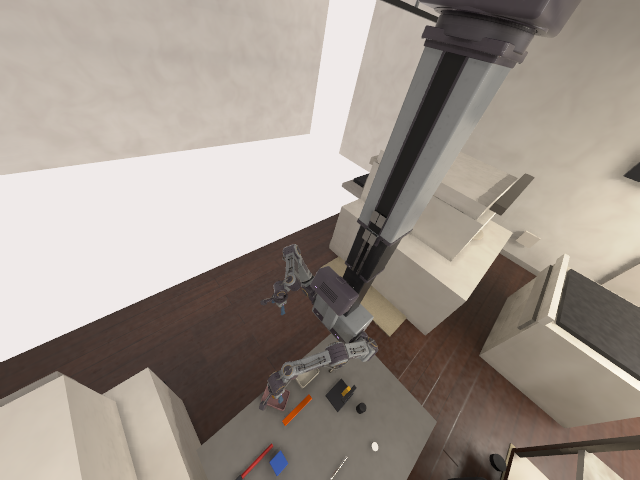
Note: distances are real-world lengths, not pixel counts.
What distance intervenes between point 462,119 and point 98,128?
4.809m

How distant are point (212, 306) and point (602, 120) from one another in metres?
4.753

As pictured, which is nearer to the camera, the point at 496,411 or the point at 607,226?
the point at 496,411

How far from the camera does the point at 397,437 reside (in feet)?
3.904

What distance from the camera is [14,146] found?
2959 millimetres

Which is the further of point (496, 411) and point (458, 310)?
point (458, 310)

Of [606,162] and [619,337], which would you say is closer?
[619,337]

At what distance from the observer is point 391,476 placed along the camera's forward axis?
3.543ft

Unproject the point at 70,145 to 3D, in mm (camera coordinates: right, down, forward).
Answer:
(-3604, -1365, 3291)

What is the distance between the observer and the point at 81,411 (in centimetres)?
78.6

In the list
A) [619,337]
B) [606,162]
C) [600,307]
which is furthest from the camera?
[606,162]

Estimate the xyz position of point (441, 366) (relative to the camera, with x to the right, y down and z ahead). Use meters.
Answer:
(1.214, 1.264, 2.276)

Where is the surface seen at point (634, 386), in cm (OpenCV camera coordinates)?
(225.2, 104.9, 163.2)

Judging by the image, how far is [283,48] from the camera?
14.469 feet

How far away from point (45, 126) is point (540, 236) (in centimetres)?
706.8

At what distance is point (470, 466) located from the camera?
1760 millimetres

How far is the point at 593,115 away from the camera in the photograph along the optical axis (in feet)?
8.602

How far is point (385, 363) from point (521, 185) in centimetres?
220.6

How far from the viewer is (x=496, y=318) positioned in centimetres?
283.4

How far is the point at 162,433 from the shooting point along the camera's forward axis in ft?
3.375

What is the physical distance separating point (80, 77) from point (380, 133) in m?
4.642

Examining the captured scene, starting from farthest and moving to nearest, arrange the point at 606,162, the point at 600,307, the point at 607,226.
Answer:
the point at 607,226 → the point at 606,162 → the point at 600,307

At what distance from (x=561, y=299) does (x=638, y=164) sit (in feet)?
6.068
